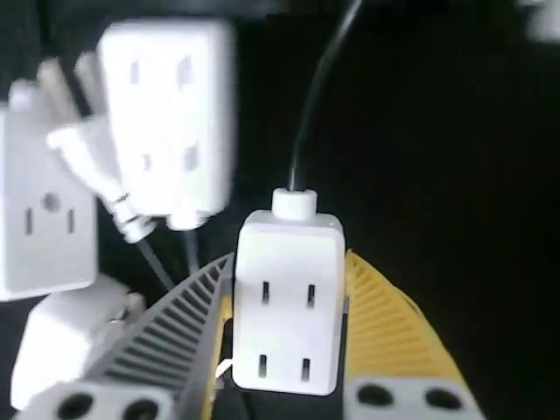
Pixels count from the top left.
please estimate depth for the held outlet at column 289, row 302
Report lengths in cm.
10.7
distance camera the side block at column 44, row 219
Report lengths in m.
0.113
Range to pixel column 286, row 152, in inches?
5.1
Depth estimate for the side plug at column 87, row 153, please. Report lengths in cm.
11.4
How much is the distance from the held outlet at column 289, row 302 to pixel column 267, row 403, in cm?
8.0
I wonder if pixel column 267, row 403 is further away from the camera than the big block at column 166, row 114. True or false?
true
